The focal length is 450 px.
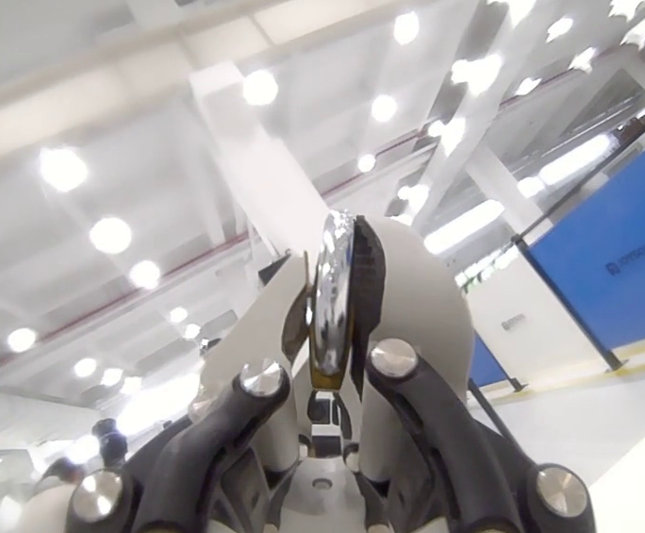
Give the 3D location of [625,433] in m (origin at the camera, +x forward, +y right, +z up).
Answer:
(2.327, 1.624, -0.898)

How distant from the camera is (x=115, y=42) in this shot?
8.286 ft

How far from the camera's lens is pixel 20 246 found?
347.4 centimetres

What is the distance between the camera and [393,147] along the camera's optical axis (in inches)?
194.25

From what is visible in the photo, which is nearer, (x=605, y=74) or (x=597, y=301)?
(x=597, y=301)

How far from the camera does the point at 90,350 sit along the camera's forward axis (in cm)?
536.1

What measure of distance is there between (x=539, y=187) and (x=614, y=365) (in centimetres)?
285.1

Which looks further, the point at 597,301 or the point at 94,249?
the point at 94,249

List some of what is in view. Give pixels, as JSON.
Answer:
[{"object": "lock", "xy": [332, 296]}]

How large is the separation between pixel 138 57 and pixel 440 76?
283.2cm

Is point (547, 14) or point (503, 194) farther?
point (503, 194)

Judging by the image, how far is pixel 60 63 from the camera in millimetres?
2467

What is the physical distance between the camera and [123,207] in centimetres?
372.8

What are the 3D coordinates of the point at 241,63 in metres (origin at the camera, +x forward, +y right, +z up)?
(2.615, -0.473, 1.178)

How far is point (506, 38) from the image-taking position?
3873 mm

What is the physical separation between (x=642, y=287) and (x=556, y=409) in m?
1.235

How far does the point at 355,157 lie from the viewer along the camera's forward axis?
4719 mm

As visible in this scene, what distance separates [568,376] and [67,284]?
4.485 metres
